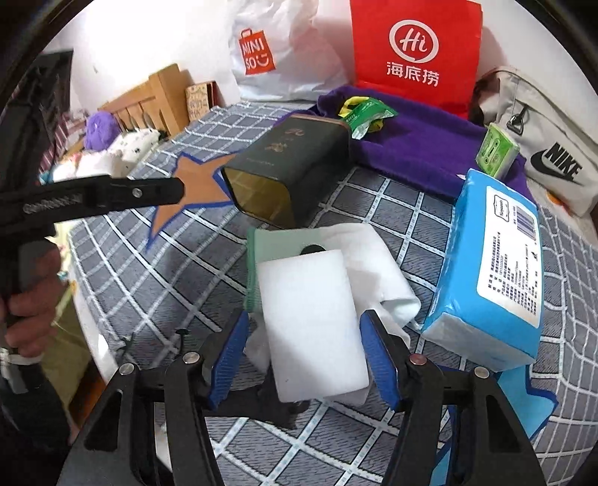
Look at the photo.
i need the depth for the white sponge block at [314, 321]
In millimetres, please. 113 millimetres.
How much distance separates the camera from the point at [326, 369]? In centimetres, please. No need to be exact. 10 centimetres.
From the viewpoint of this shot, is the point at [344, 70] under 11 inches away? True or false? False.
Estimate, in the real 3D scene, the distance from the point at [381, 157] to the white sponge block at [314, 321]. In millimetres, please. 197 millimetres.
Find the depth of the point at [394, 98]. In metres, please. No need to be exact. 0.32 metres.
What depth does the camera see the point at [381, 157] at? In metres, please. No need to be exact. 0.23 metres.
